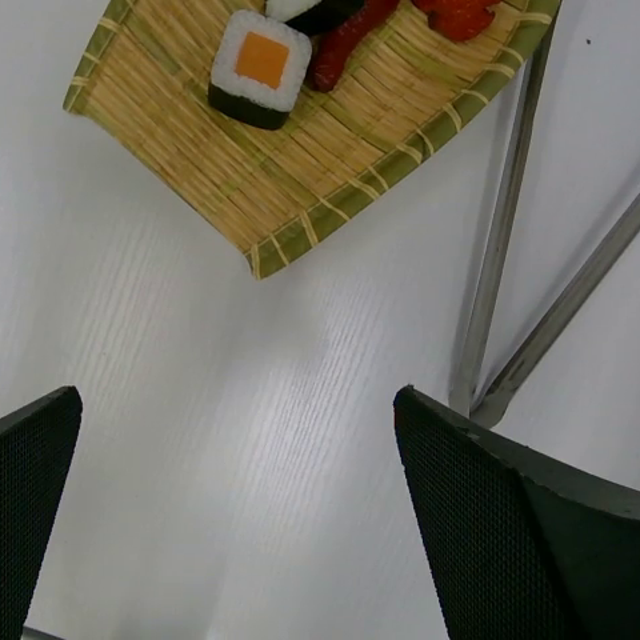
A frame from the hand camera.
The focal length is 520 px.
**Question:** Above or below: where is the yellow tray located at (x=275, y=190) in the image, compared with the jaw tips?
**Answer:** Above

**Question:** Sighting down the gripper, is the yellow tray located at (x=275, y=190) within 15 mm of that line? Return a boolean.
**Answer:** False

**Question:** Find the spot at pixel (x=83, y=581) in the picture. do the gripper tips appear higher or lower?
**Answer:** Higher

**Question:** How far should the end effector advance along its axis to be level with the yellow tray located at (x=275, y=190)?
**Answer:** 130 mm

